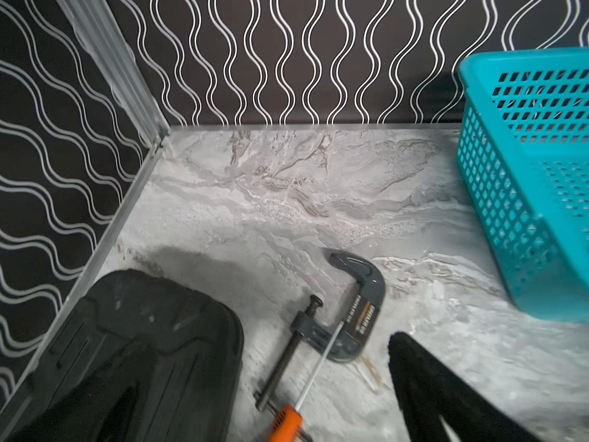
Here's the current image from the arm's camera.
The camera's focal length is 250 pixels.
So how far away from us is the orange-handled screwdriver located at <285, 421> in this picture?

In this image, the depth of the orange-handled screwdriver located at <285, 421> is roughly 182 mm.

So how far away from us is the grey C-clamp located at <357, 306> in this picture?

In this image, the depth of the grey C-clamp located at <357, 306> is roughly 237 mm.

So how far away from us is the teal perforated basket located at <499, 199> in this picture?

In this image, the depth of the teal perforated basket located at <499, 199> is roughly 239 mm.

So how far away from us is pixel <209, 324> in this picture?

In this image, the depth of pixel <209, 324> is roughly 181 mm.

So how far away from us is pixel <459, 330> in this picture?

In this image, the depth of pixel <459, 330> is roughly 236 mm.

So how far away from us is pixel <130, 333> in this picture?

In this image, the depth of pixel <130, 333> is roughly 176 mm.

